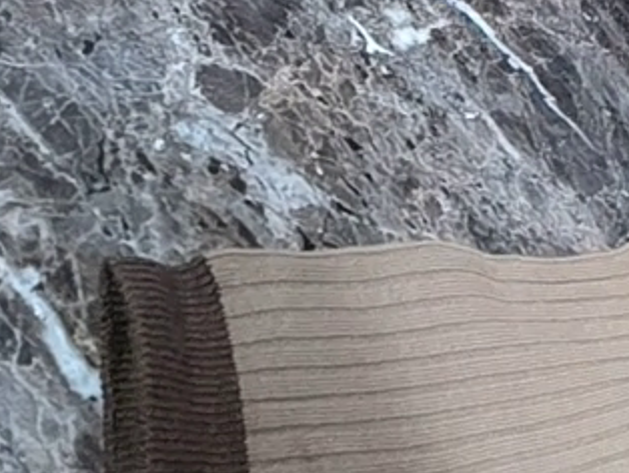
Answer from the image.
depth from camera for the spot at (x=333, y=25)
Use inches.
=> 7.8 in
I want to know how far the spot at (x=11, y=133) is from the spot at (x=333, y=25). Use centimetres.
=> 9.9 cm
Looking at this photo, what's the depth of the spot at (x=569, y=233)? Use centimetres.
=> 19.3 cm
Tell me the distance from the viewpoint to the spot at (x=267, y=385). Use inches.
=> 5.5 in
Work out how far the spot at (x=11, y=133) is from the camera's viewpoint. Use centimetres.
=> 14.8 cm
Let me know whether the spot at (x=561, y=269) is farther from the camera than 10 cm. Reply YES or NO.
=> YES
